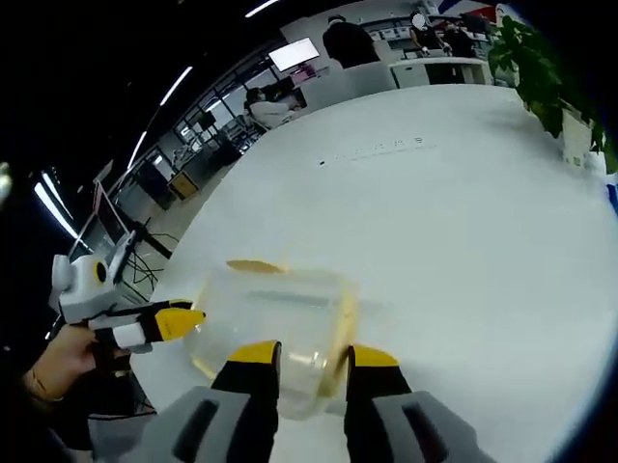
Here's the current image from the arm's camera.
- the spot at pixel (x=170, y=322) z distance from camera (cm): 15
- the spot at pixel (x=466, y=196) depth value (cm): 20
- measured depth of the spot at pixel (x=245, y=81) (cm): 372
